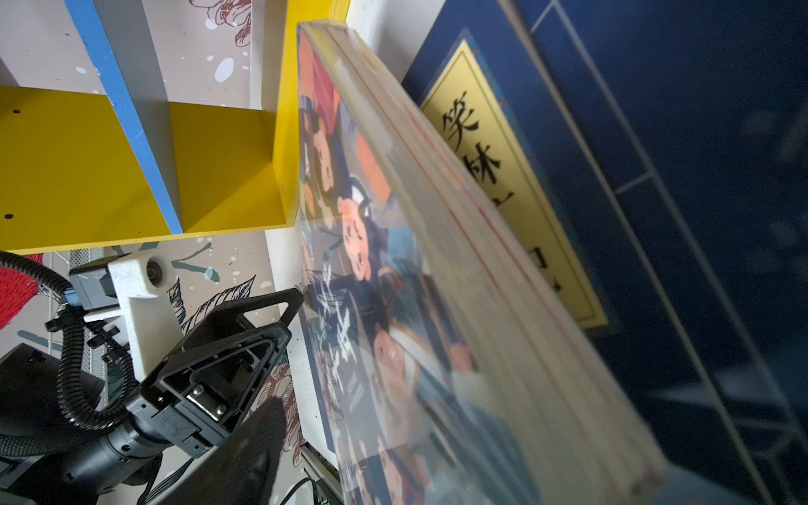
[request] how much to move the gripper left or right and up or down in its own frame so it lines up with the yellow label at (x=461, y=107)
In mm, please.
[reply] It's 22mm right and 84mm up in the gripper's frame.
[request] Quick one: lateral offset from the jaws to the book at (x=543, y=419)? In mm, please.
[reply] About 29mm right.
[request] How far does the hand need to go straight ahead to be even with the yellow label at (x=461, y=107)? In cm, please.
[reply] Approx. 4.7cm.
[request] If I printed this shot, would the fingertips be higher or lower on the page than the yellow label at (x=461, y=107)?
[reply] In the shot, the fingertips appear lower than the yellow label at (x=461, y=107).
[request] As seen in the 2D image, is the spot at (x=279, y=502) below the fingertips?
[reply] Yes.
